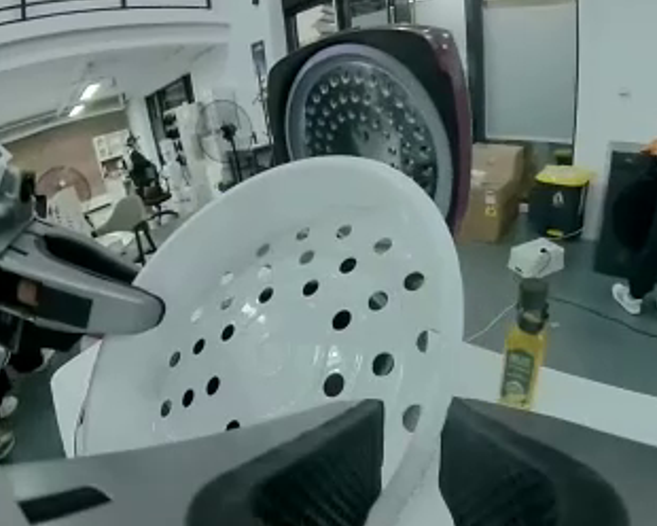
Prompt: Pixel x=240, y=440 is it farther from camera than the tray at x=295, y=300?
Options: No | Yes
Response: No

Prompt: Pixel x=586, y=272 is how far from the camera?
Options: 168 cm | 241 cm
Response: 168 cm

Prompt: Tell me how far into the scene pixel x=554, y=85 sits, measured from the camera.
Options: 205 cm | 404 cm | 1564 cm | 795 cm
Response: 205 cm

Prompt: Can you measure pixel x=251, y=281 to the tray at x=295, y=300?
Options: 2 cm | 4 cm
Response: 4 cm

